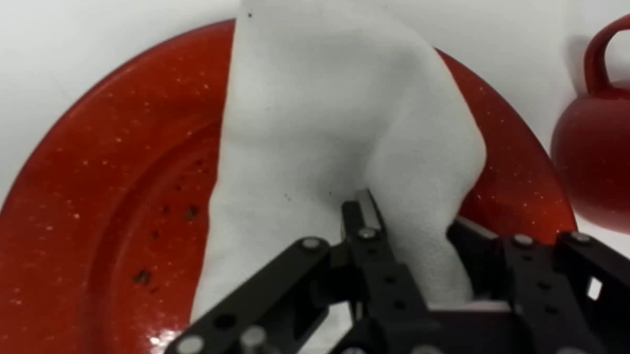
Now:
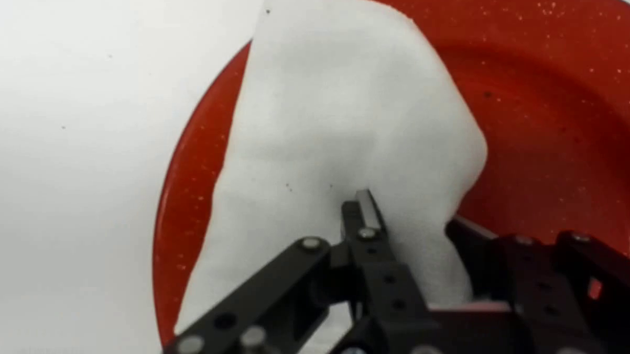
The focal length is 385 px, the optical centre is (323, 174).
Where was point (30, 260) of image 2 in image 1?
out of view
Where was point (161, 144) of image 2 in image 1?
[10, 139]
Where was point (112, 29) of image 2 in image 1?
out of view
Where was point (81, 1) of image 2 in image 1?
out of view
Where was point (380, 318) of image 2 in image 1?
on the gripper
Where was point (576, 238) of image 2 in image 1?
on the gripper
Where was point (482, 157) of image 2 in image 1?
on the gripper
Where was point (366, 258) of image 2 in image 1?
on the gripper
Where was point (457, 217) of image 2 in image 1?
on the gripper
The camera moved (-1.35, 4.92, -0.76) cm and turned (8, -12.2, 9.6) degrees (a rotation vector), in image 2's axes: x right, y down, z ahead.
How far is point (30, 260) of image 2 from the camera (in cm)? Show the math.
Match in image 1: out of view, so can't triangulate
Depth ≈ 21.6 cm
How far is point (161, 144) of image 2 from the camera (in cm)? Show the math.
Match in image 1: (10, 139)
Lens distortion: small
Without the rotation = (10, 139) rotated by (-8, 12.2, -9.6) degrees = (129, 234)
Parallax in y = 234 - 144 = 90 px
Pixels from centre = 234 - 174 = 60 px
Depth = (focal length · move down - pixels from centre · move ahead) / parallax = (385 · 4.92 - 60 · (-0.76)) / 90 = (1894.2 - (-45.6)) / 90 = 1939.8 / 90 = 21.6 cm
